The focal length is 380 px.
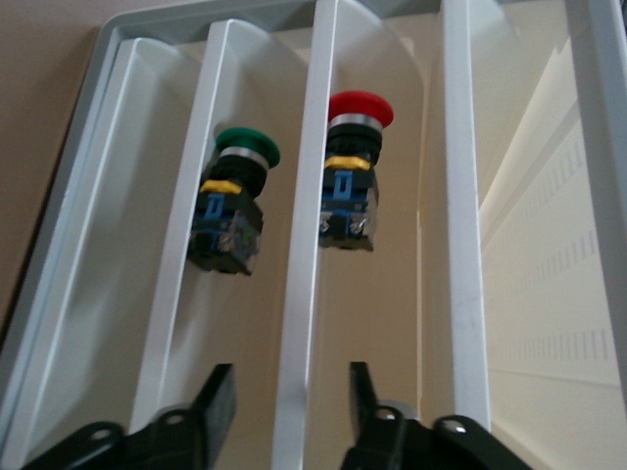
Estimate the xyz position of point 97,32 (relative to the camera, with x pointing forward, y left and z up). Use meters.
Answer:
(0.243, 0.142, 0.134)

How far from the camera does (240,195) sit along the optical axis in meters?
0.189

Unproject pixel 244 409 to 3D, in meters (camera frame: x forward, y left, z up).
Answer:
(0.249, 0.047, -0.112)

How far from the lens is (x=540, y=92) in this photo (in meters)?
0.241

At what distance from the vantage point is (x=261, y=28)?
0.765ft

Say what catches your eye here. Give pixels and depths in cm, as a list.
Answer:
- red-capped button (358, 110): 19.1 cm
- green-capped button (247, 152): 20.5 cm

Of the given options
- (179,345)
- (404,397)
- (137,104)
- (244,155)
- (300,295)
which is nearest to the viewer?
(300,295)

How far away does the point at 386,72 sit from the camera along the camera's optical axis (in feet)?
0.783

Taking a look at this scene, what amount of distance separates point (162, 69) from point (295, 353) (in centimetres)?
21.2

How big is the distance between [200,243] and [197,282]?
2.7cm

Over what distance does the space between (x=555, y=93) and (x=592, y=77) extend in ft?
0.182

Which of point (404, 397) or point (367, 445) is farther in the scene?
point (404, 397)

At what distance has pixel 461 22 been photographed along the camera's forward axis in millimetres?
181

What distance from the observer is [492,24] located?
20.4 centimetres

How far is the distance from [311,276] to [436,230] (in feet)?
0.213

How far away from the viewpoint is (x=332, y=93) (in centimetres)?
21.0

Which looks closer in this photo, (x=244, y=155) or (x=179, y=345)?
(x=179, y=345)

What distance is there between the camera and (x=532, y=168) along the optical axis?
0.893 ft
